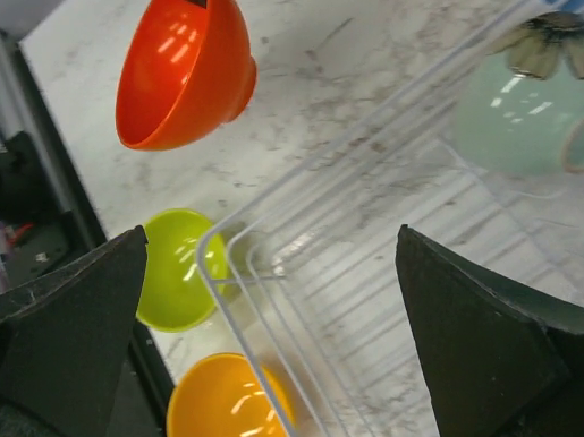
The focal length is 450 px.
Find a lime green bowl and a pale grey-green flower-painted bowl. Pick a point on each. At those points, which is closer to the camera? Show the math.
Lime green bowl: at (176, 300), depth ≈ 42.2 cm
Pale grey-green flower-painted bowl: at (546, 108), depth ≈ 26.7 cm
Compare the depths: 26.7 < 42.2
Answer: pale grey-green flower-painted bowl
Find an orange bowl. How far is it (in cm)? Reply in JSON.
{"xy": [191, 91], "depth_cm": 21.3}
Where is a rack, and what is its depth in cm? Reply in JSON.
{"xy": [316, 314], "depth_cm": 40.5}
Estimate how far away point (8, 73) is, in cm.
64.7
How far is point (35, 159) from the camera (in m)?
0.57
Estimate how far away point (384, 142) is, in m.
0.42
